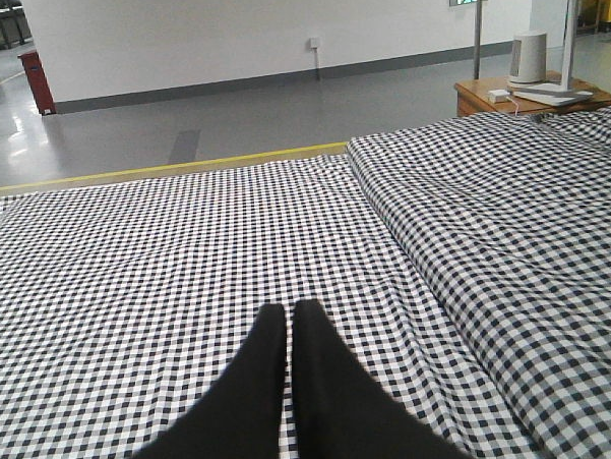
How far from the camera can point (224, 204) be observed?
49.50 inches

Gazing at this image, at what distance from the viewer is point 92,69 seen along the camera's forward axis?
4.355m

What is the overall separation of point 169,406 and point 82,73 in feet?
14.380

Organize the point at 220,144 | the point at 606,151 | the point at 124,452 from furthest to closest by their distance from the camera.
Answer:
the point at 220,144
the point at 606,151
the point at 124,452

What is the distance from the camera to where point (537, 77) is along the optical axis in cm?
186.5

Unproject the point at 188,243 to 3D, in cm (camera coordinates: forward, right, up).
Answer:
(108.7, -25.4, -3.1)

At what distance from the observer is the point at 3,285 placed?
101.0 centimetres

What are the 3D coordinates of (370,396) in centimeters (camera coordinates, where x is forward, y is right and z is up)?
(8.0, 1.0, -2.6)

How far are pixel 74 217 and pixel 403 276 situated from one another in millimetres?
854

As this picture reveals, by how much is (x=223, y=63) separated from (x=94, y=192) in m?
3.354

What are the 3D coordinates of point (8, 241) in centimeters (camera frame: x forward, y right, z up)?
(118.4, -70.4, -2.9)

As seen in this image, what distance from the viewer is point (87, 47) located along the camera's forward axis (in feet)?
13.966

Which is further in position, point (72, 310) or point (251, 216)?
point (251, 216)

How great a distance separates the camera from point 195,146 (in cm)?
332.5

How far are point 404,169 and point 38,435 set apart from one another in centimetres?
88.4

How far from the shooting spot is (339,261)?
972 mm

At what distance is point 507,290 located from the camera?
0.723m

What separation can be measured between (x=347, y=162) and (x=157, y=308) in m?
0.730

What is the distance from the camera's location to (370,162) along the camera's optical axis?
1262 millimetres

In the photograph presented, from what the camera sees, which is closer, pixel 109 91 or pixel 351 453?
pixel 351 453

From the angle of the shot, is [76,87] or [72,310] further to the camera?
[76,87]

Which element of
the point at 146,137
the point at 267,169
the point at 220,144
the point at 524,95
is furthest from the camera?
the point at 146,137

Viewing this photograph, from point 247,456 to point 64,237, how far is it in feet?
4.091
